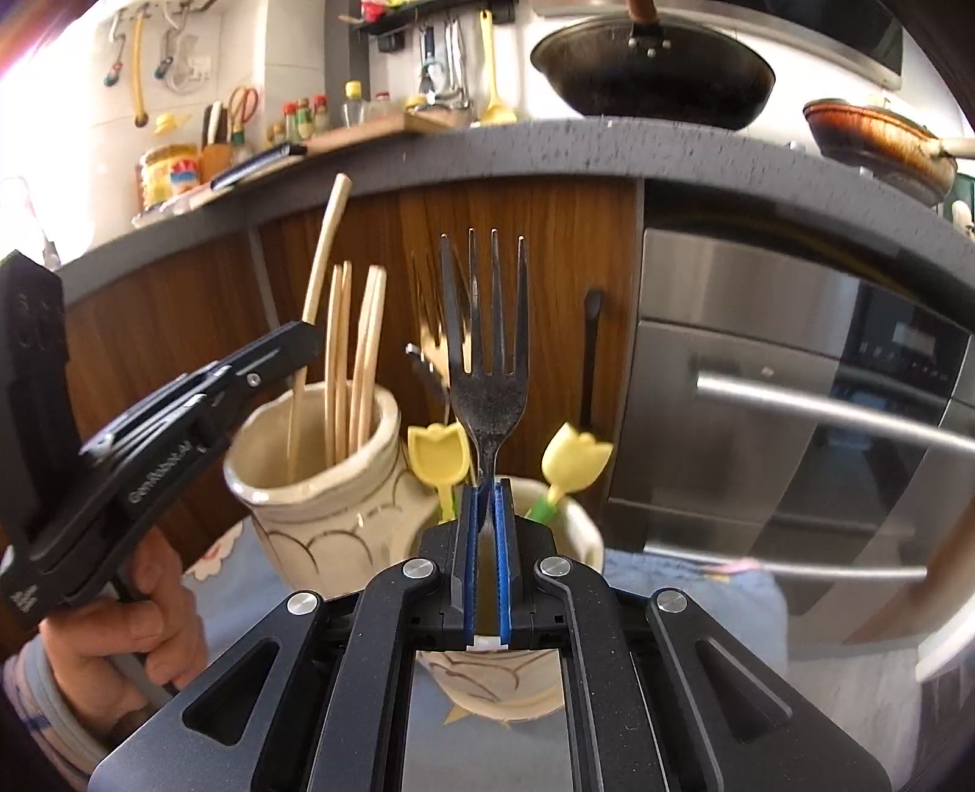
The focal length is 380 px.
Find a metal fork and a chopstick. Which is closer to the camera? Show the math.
Metal fork: pixel (489, 399), depth ~ 12.0 cm
Chopstick: pixel (292, 427), depth ~ 16.0 cm
Compare the depths: 12.0 < 16.0
Closer: metal fork
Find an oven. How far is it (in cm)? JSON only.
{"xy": [797, 427], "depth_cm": 26.5}
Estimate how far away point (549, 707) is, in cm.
14.5
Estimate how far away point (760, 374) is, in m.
0.262
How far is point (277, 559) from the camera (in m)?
0.132
